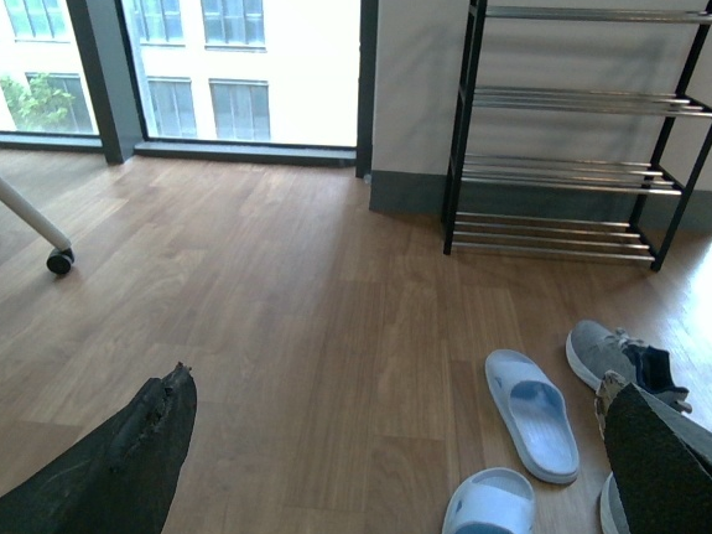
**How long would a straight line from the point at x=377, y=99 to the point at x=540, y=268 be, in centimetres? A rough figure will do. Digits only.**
57

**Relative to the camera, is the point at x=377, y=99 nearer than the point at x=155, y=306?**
no

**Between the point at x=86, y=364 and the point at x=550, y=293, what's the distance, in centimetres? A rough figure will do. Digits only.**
89

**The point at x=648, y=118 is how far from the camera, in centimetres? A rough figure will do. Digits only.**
120

